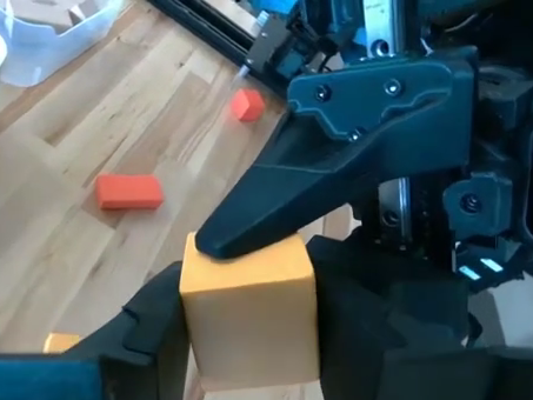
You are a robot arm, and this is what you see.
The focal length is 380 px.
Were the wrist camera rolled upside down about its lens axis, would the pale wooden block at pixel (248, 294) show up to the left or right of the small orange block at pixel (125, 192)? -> left
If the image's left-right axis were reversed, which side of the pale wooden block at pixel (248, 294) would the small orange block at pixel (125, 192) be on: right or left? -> right
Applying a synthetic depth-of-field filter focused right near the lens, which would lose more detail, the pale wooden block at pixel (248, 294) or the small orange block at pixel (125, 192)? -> the small orange block
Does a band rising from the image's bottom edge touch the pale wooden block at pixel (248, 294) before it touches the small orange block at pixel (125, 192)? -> yes
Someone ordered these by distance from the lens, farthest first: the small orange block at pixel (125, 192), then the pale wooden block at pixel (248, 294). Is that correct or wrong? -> correct
